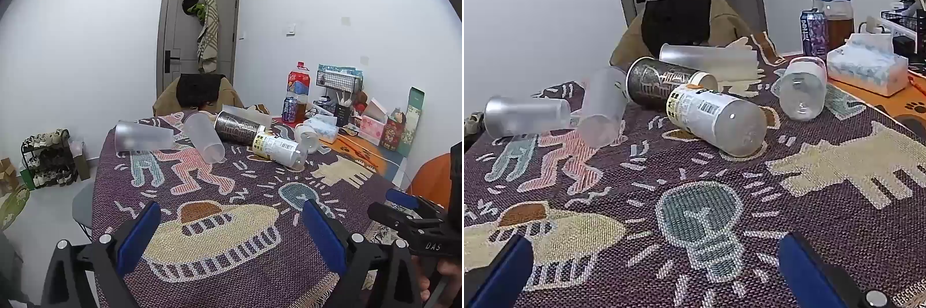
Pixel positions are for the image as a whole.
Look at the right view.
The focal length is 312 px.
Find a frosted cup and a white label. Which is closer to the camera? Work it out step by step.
Frosted cup: at (527, 115), depth ~ 53.6 cm
White label: at (717, 118), depth ~ 33.2 cm
Comparison: 33.2 < 53.6
Answer: white label
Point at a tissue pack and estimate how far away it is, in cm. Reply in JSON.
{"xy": [867, 64], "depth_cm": 41.7}
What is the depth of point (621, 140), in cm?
45.3
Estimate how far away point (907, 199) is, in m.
0.213
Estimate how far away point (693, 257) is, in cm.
23.6
